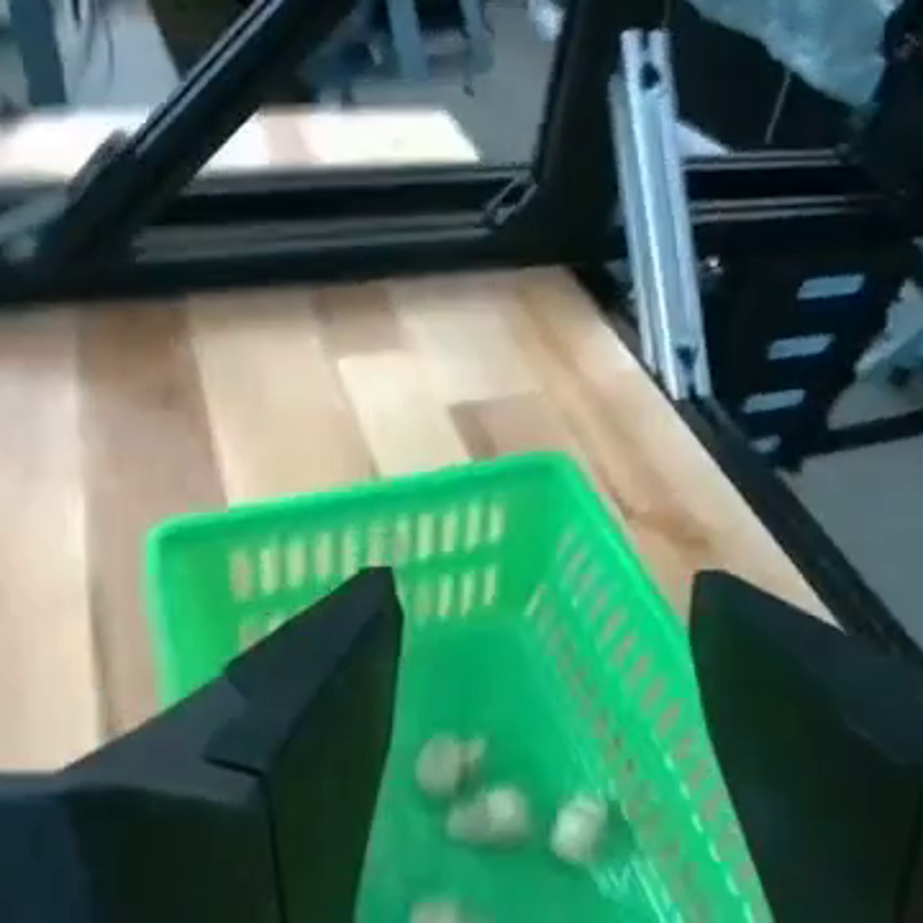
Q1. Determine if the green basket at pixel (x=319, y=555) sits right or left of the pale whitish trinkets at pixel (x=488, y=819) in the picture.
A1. left

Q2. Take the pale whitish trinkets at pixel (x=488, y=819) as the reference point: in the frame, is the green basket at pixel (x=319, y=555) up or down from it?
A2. up

